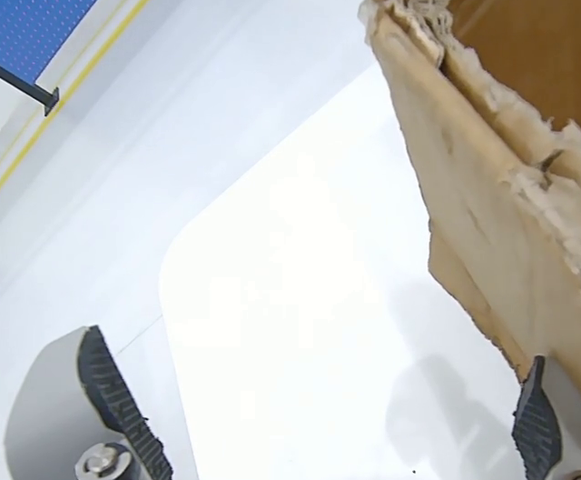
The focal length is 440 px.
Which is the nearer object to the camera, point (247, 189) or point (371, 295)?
point (371, 295)

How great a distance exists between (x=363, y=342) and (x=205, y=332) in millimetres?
139

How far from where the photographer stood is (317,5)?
65.33 inches

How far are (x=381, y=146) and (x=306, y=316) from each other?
0.129 meters

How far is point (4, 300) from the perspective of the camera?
7.464 ft

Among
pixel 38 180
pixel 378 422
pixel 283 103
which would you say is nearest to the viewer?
pixel 378 422

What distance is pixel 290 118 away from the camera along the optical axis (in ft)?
4.933

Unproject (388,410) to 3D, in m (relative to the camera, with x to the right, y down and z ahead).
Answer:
(0.057, 0.097, 0.238)

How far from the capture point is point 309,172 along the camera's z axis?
352 millimetres

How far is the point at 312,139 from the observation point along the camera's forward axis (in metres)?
0.363

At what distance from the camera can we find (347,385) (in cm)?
26.0

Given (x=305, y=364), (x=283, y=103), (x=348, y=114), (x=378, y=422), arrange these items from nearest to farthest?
(x=378, y=422) → (x=305, y=364) → (x=348, y=114) → (x=283, y=103)

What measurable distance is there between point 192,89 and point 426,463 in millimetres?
1902

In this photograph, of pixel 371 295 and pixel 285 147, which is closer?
pixel 371 295

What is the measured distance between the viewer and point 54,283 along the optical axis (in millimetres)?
2027

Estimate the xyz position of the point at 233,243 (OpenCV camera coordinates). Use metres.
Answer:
(-0.046, 0.003, 0.369)

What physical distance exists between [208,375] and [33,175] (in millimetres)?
2677

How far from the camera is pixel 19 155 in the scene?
2.829m

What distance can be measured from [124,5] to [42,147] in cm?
86.9

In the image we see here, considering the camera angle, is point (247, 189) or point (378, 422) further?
point (247, 189)

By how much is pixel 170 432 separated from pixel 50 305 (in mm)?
1013

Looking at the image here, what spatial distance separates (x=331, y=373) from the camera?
0.269 m

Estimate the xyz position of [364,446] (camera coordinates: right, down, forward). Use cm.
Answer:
(4.2, 11.9, 23.6)
